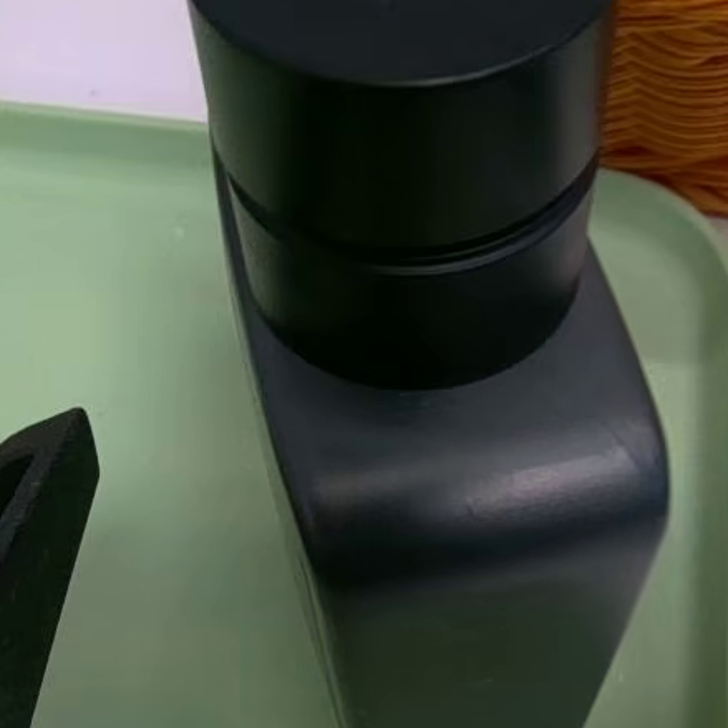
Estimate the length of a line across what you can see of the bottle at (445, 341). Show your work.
True size ≈ 3.6 cm
Edges: (248, 359), (625, 326)
Size in the image = sqrt((625 - 248)^2 + (359 - 326)^2) = 378 px
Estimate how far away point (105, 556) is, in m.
0.205
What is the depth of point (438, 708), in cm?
12.8
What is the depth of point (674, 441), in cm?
21.8
